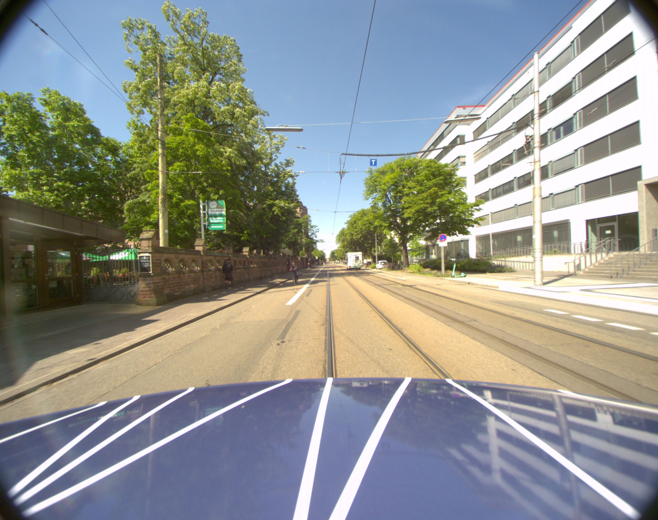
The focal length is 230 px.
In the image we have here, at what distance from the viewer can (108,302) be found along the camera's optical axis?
8.56 m

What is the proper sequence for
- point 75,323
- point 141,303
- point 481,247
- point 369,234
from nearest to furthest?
point 75,323 → point 141,303 → point 481,247 → point 369,234

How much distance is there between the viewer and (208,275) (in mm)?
12492

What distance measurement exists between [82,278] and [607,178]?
32299mm

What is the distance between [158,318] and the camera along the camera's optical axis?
7383 mm

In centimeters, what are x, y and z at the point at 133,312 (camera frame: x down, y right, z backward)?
(174, -687, -806)

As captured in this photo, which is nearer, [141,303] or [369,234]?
[141,303]

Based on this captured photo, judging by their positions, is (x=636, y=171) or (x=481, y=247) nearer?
(x=636, y=171)

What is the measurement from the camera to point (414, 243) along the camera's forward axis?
48023mm

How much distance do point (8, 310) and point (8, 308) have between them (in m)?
0.06

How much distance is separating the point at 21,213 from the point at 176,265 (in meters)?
4.51

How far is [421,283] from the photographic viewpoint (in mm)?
14913

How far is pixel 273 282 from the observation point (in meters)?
19.6

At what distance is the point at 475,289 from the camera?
12.3 meters

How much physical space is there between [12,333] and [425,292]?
44.0 feet

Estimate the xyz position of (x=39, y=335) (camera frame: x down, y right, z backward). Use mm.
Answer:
(1756, -7055, -5607)

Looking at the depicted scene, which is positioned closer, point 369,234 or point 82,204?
point 82,204

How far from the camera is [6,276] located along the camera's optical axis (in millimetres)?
5739

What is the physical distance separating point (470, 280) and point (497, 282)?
2107mm

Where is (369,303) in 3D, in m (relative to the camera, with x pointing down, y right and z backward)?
(1.54, 1.47, -8.67)

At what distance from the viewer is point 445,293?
1051 cm

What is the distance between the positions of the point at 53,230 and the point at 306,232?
64.9m

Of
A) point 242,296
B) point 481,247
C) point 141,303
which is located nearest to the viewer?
point 141,303
